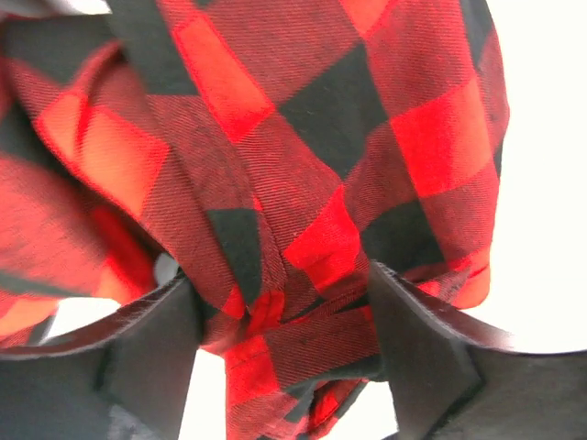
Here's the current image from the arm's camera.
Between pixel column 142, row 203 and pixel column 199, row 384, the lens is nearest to pixel column 142, row 203.
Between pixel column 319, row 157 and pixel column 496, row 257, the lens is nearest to pixel column 319, row 157.
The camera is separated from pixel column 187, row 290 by 12 cm.
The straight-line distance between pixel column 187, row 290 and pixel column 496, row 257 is 22 cm.
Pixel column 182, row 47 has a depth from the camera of 11 cm.
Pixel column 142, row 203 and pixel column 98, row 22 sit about 6 cm from each other.
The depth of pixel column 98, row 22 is 11 cm.
